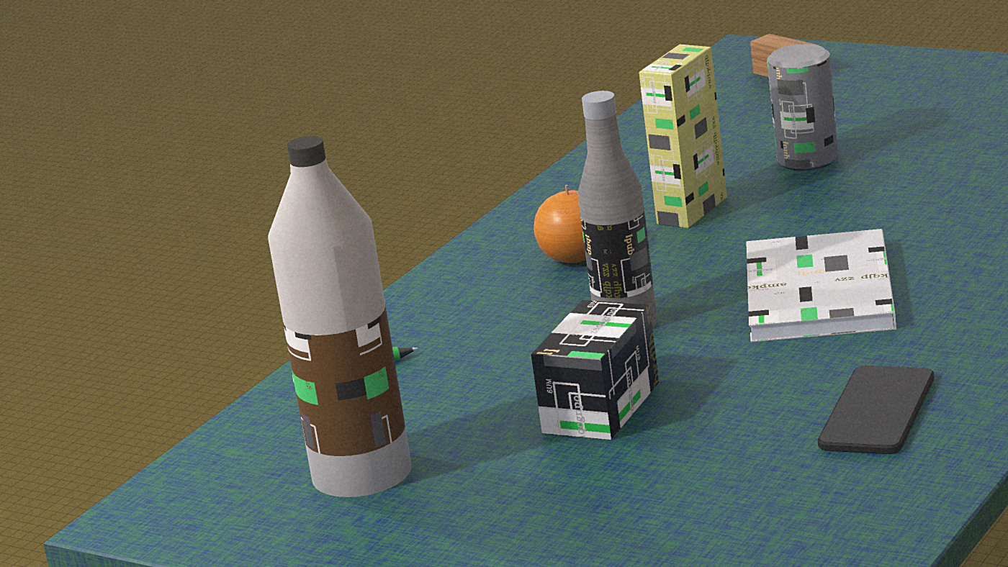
> does the box at (595, 369) exceed 6 m in distance from the camera
A: No B: Yes
A
> does the book at (819, 286) exceed 1.3 m in distance from the camera
A: No B: Yes
B
> does point (826, 78) exceed 1.7 m in distance from the camera
A: No B: Yes
B
> does the bottle at (613, 212) exceed 5 m in distance from the camera
A: No B: Yes
A
> does point (559, 183) exceed 5.3 m in distance from the camera
A: No B: Yes
A
> does point (620, 329) exceed 5 m in distance from the camera
A: No B: Yes
A
> Which one is closer up, point (101, 146) or point (911, 404)?
A: point (911, 404) B: point (101, 146)
A
